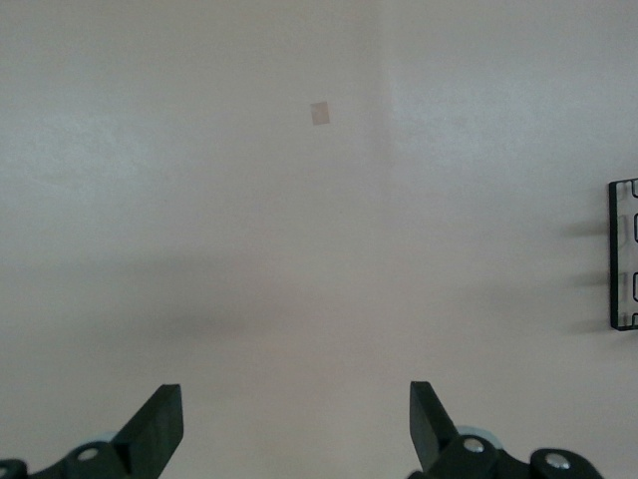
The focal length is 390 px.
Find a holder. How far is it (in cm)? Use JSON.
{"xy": [623, 254], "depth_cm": 57.0}
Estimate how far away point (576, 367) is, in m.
0.596
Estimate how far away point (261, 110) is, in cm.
53.5
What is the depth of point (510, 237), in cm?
56.6
